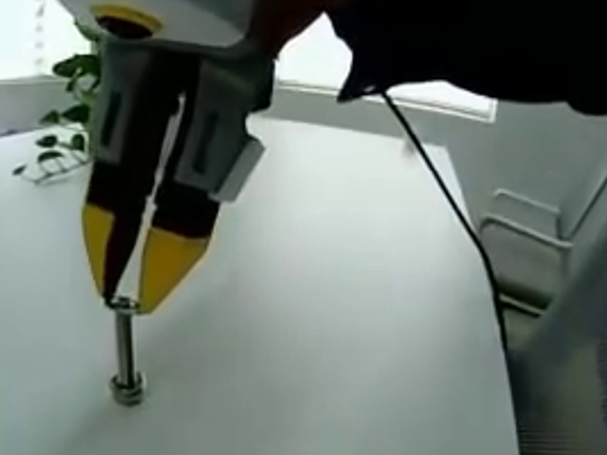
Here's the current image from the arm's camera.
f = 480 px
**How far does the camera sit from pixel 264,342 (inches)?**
12.8in.

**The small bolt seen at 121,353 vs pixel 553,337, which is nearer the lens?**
The small bolt seen at 121,353.

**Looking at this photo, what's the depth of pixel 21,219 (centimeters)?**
50.7cm.

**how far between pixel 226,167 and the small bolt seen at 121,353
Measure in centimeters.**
11.4cm.

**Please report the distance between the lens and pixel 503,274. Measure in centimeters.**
139.0cm.

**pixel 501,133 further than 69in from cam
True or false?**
True.

